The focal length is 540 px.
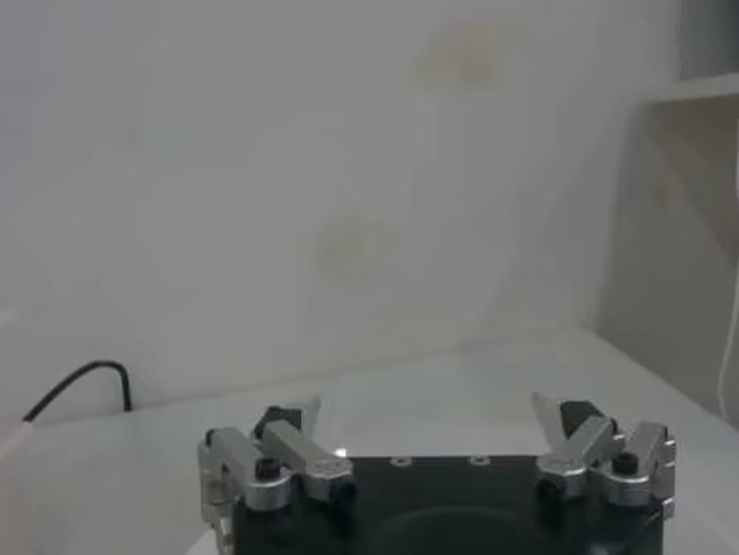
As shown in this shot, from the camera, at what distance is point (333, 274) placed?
1.921 feet

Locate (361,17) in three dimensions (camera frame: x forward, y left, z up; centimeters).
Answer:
(53.2, 0.7, 25.4)

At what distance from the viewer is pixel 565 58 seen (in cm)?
56.9

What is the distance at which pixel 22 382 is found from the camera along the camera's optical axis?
1.861ft

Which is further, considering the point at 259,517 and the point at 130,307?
the point at 130,307

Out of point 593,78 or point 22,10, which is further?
point 593,78

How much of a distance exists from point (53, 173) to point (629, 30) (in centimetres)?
60.5

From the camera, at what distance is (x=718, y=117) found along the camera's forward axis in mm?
605

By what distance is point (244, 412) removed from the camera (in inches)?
21.73

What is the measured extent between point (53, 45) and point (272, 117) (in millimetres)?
198

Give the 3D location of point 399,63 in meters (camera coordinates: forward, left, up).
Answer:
(0.547, -0.030, 0.215)

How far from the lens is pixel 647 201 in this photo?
0.620m

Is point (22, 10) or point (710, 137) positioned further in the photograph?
point (710, 137)

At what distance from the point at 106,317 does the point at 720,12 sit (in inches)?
29.11

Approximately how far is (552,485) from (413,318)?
46.6 cm

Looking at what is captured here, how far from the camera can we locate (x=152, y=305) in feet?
1.858

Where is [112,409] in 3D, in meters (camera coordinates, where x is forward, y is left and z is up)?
(0.587, 0.271, -0.139)

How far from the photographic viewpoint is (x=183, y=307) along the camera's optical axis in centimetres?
57.2

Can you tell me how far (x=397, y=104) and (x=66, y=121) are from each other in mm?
312

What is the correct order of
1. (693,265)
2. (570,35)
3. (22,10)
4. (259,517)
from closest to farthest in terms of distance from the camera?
(259,517)
(22,10)
(570,35)
(693,265)

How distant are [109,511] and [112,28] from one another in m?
0.416

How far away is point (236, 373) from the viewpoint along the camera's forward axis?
1.957 feet

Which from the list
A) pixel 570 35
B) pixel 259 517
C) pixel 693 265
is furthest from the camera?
pixel 693 265
